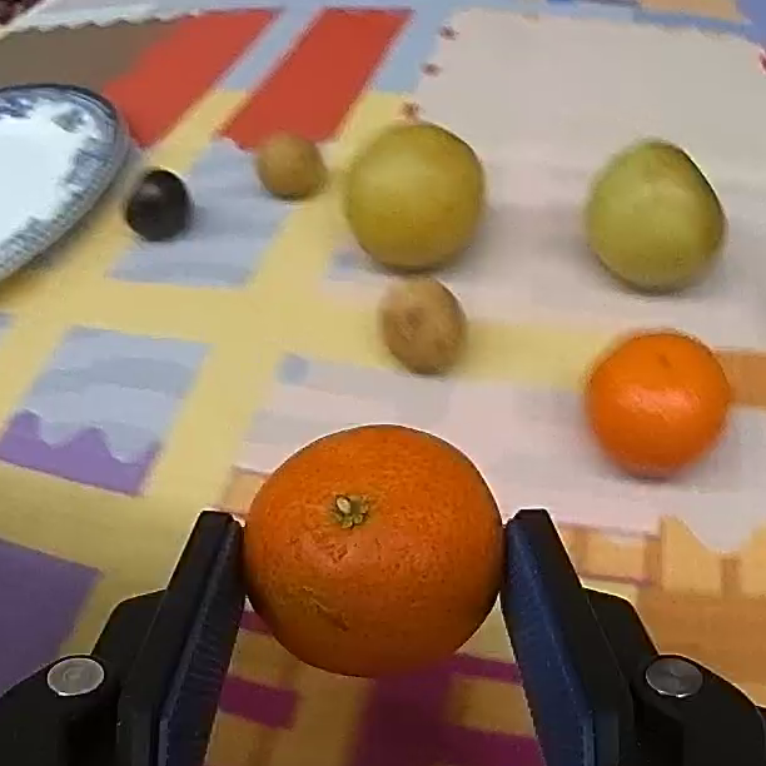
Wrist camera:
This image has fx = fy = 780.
Is the brown fruit @ (423, 323) less than 4 centimeters wide?
=> yes
If someone slid the brown fruit @ (423, 323) over to the large orange @ (373, 548), would it travel up or down in the frame?
=> down
When the large orange @ (373, 548) is moved over to the brown fruit @ (423, 323), does it end up farther from the camera or closer to it?
=> farther
